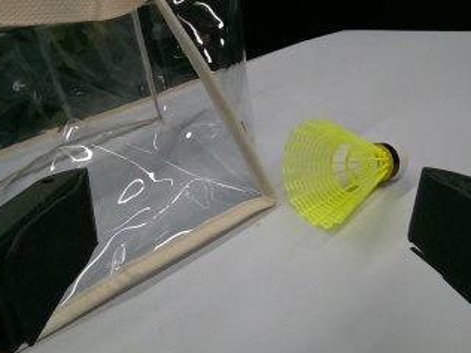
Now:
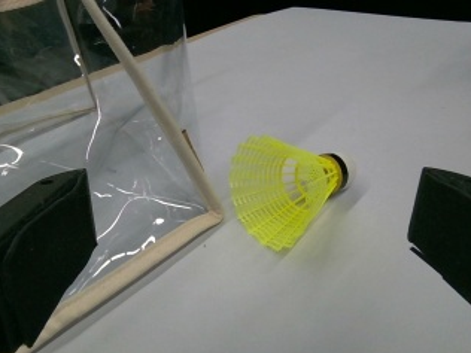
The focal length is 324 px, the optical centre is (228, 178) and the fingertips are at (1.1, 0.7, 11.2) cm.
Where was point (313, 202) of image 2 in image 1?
[363, 187]
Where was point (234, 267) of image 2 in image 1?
[285, 242]
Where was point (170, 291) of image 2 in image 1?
[225, 259]
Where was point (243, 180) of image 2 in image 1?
[295, 167]
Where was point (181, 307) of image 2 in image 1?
[234, 272]
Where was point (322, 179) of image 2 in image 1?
[373, 165]
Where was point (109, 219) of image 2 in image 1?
[170, 201]
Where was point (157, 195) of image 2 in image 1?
[214, 183]
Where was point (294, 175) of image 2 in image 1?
[345, 162]
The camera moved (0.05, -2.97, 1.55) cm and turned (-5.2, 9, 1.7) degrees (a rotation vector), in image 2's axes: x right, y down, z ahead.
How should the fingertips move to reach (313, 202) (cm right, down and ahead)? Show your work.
Same point in image 1: (363, 187)
Lens distortion: small
With the camera's turn undone = (363, 187) rotated by (5.2, -9, -1.7) degrees = (306, 155)
Shift in y = 155 − 202 = -47 px
Pixels from centre = 155 − 178 = -23 px
Depth = (focal length × move down − pixels from centre × move ahead) ÷ shift = (324 × (-2.97) − (-23) × 1.55) ÷ (-47) = (-962.28 − (-35.65)) ÷ (-47) = -926.63 ÷ (-47) = 19.7 cm
Right of the camera = (x − centre x) × depth ÷ focal length = (313 − 228) × 19.7 ÷ 324 = 5.2 cm
Down from the camera = (y − centre y) × depth ÷ focal length = (202 − 178) × 19.7 ÷ 324 = 1.5 cm
Offset = (right, down, depth) − fingertips = (5.2, 1.5, 19.7) − (1.1, 0.7, 11.2) = (4.1, 0.8, 8.5) cm
Would the fingertips close on that exact spot? no
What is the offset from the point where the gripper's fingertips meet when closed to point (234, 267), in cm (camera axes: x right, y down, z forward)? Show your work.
Same point in image 1: (285, 242)
Lens distortion: small
With the camera's turn undone = (285, 242) rotated by (5.2, -9, -1.7) degrees = (234, 210)
Shift in y = 210 − 267 = -57 px
Pixels from centre = 210 − 178 = 32 px
Depth = (focal length × move down − pixels from centre × move ahead) ÷ shift = (324 × (-2.97) − 32 × 1.55) ÷ (-57) = (-962.28 − 49.6) ÷ (-57) = -1011.88 ÷ (-57) = 17.8 cm
Right of the camera = (x − centre x) × depth ÷ focal length = (234 − 228) × 17.8 ÷ 324 = 0.3 cm
Down from the camera = (y − centre y) × depth ÷ focal length = (267 − 178) × 17.8 ÷ 324 = 4.9 cm
Offset = (right, down, depth) − fingertips = (0.3, 4.9, 17.8) − (1.1, 0.7, 11.2) = (-0.8, 4.2, 6.6) cm
Would the fingertips close on that exact spot? no
